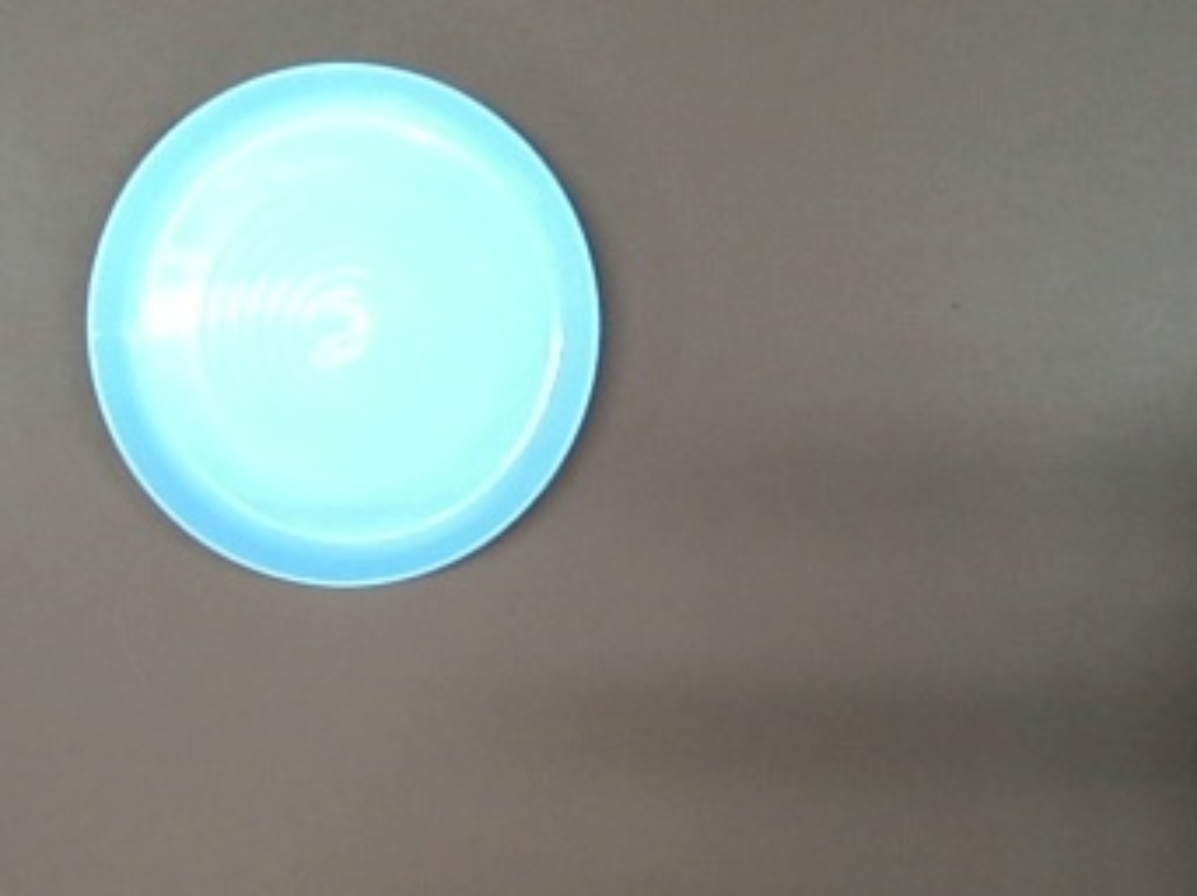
<question>Confirm or deny: the light blue plate is wider than 40 centimeters.</question>
<answer>No.</answer>
<question>Find the depth of the light blue plate. No need to be exact. Tell me briefly.</question>
<answer>I'd say 50 centimeters.</answer>
